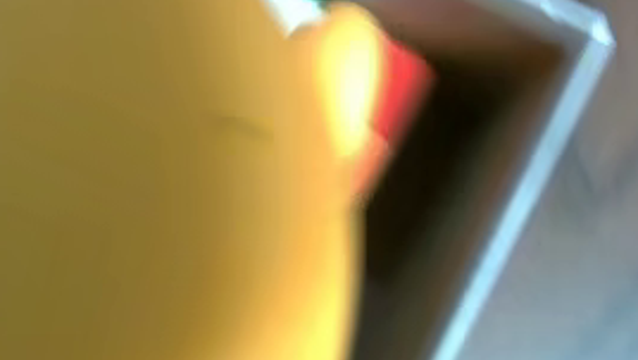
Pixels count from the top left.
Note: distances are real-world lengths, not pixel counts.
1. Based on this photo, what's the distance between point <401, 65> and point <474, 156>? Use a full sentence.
The real-world distance between point <401, 65> and point <474, 156> is approximately 42 millimetres.
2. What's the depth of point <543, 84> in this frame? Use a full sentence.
The range from the camera to point <543, 84> is 201 millimetres.
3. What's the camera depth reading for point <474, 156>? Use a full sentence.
The camera sees point <474, 156> at a depth of 245 millimetres.
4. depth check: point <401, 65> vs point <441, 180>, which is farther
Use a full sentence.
Between point <401, 65> and point <441, 180>, the object deeper in the scene is point <441, 180>.
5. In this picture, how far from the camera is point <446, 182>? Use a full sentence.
Point <446, 182> has a depth from the camera of 263 millimetres.
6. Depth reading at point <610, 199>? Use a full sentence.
Point <610, 199> lies at roughly 287 millimetres from the camera.
